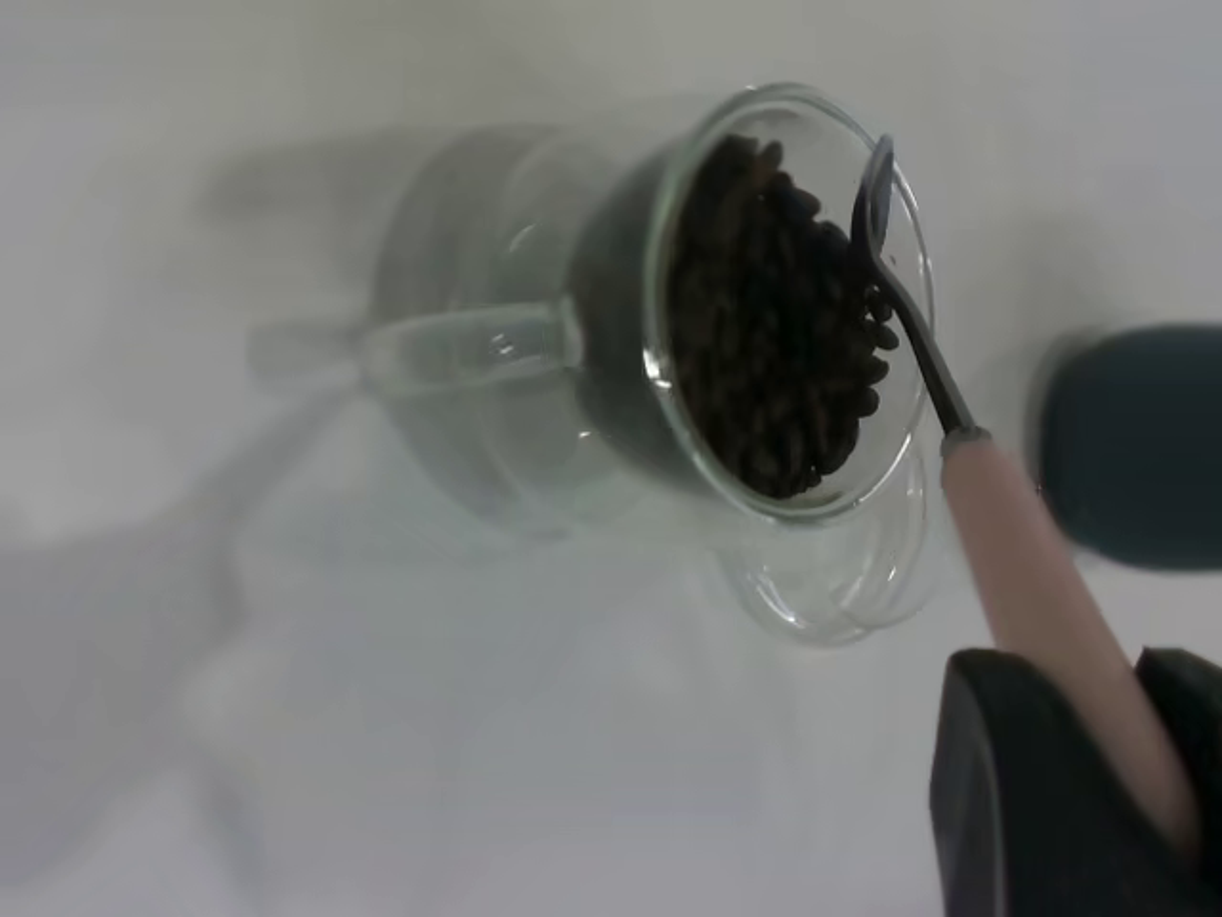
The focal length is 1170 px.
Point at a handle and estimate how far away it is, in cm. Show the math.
Location: (489, 344)
Edges: (464, 310), (475, 385)
Size in pixels = sqrt((475 - 464)^2 + (385 - 310)^2) = 76 px
Actual size ≈ 1.9 cm
Distance from the camera = focal length * actual size / size in pixels = 1170 * 1.9 / 76 = 29.2 cm
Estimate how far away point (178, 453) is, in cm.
24.3
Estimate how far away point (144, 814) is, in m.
0.236
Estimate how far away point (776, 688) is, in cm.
35.6
